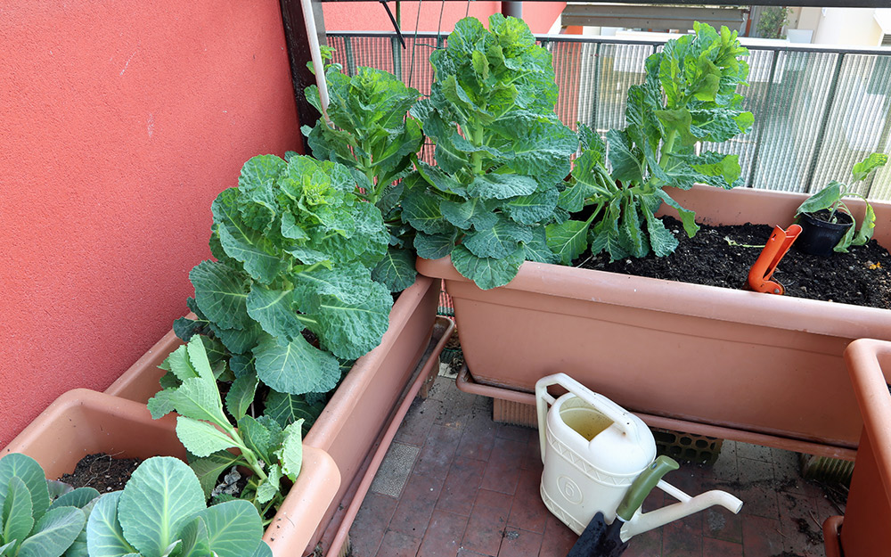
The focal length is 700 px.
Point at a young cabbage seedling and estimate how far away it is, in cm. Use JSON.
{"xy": [224, 435], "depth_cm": 113.9}
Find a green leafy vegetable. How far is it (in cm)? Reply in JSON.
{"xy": [490, 153], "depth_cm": 140.4}
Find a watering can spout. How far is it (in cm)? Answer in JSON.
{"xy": [678, 509], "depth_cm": 139.7}
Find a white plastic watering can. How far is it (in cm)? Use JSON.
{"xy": [605, 462], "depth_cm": 138.7}
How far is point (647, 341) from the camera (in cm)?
147.9
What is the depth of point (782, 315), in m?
1.32
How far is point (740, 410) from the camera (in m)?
1.51
